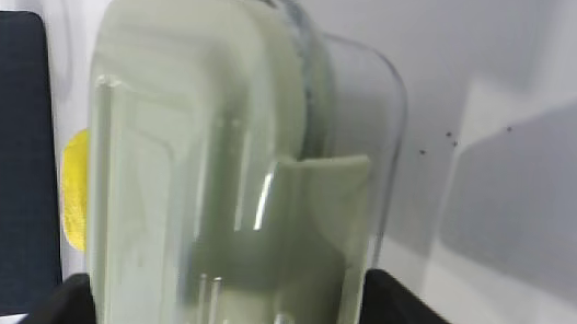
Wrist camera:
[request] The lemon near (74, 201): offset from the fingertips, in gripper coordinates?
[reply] 6.6 cm to the left; 3.2 cm down; 12.6 cm forward
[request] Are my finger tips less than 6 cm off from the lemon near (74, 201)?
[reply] Nope
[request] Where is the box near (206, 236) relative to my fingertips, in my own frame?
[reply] 0.3 cm to the left; 2.6 cm up; 1.5 cm back
